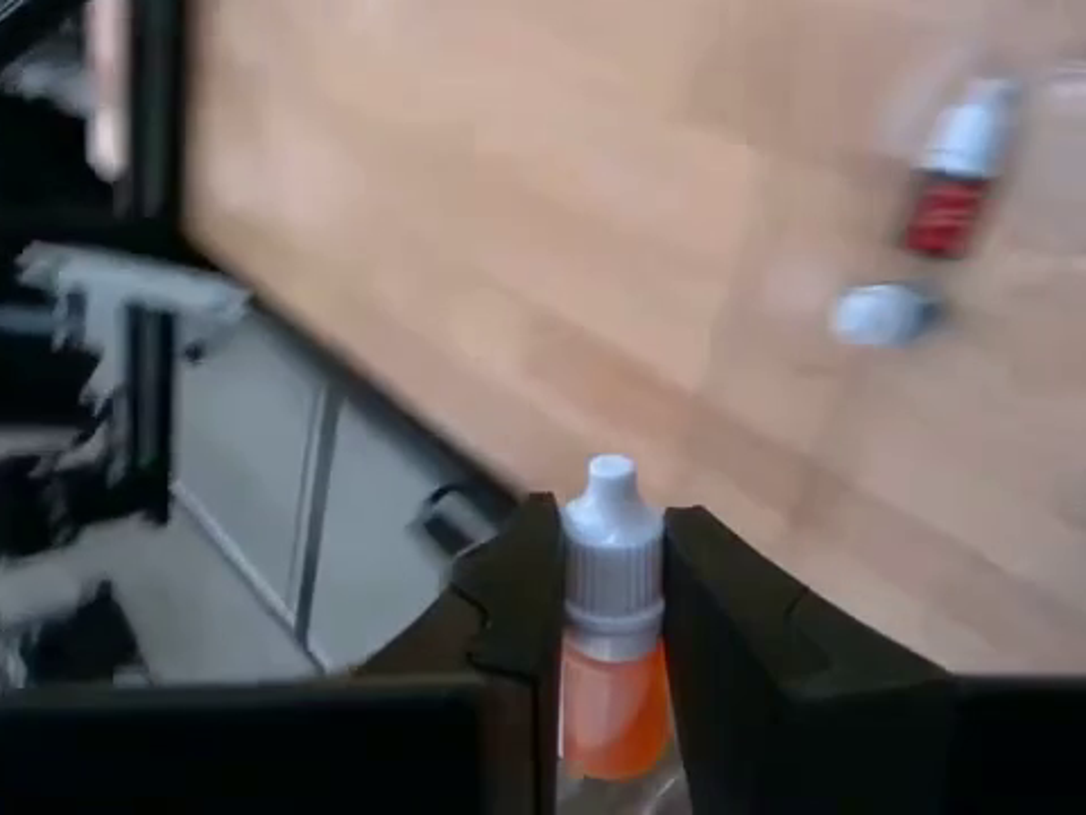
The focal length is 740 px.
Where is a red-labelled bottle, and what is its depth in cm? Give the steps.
Pixel: (958, 168)
Endpoints: (936, 257), (983, 80)
Apparent span = sqrt((983 - 936)^2 + (257 - 80)^2) = 183 px
True span ≈ 5.0 cm
Distance = focal length * true span / apparent span = 740 * 5.0 / 183 = 20.2 cm
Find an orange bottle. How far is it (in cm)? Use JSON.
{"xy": [616, 675], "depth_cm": 9.7}
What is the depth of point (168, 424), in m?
0.668
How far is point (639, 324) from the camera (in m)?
0.306
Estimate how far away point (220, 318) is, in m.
0.539
